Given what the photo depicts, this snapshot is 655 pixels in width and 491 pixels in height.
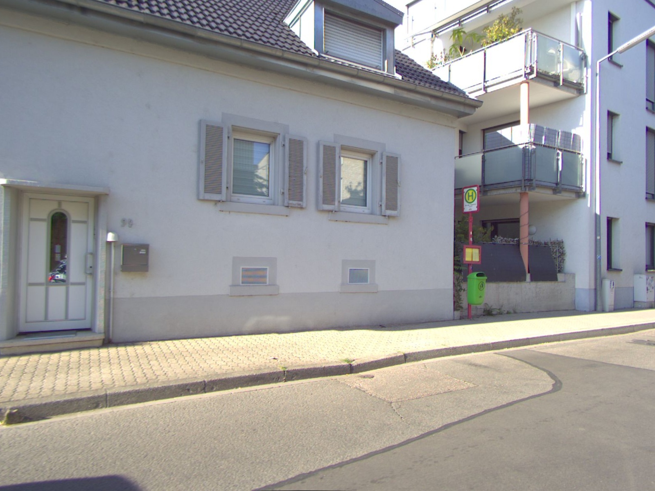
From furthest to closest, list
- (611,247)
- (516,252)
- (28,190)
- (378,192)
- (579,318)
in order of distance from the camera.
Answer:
(611,247)
(516,252)
(579,318)
(378,192)
(28,190)

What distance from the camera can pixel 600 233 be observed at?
1275 centimetres

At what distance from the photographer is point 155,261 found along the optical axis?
20.2 ft

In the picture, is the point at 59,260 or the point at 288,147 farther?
the point at 288,147

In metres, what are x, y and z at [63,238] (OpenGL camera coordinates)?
(-3.91, 0.10, -5.76)

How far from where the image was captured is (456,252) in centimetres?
1028

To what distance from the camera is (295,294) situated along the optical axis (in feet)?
24.3

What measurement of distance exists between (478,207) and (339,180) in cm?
806

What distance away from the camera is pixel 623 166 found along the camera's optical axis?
1359 centimetres

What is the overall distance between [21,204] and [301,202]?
4.35 meters

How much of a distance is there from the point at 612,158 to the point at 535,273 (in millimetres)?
4822

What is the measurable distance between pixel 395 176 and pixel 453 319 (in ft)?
9.93

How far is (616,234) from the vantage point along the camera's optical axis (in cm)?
1332

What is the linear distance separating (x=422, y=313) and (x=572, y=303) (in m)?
5.68

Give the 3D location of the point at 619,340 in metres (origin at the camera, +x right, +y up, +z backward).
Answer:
(5.05, -1.59, -7.28)

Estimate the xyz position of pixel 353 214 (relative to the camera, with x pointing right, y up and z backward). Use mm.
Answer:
(512, 587, -8051)

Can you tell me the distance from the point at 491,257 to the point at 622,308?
3800 mm

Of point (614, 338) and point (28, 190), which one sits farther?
point (614, 338)

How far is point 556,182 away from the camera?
11.6 meters

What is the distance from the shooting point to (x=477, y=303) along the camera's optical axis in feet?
34.2

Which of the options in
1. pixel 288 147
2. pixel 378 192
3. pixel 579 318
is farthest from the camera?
pixel 579 318

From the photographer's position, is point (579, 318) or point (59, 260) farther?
point (579, 318)

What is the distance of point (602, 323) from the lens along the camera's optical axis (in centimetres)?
941
